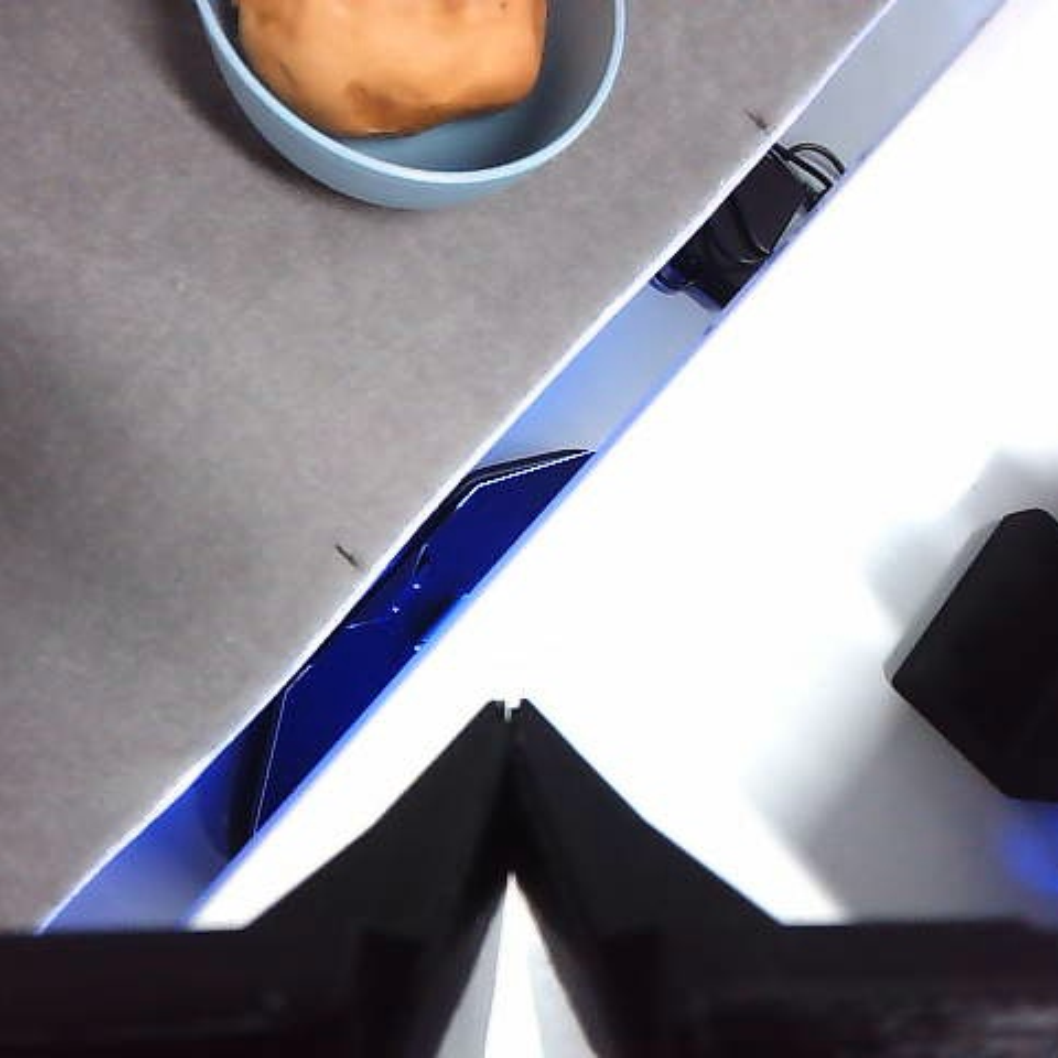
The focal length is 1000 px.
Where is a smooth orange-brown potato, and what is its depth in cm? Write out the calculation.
Pixel: (366, 67)
Edges: (254, 68), (538, 68)
Span in pixels = 538 - 254 = 284 px
Actual span ≈ 7.9 cm
Depth = focal length · actual span / span in pixels = 1000 · 7.9 / 284 = 27.8 cm
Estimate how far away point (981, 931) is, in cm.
5.6
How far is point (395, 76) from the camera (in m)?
0.271
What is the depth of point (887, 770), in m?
0.335
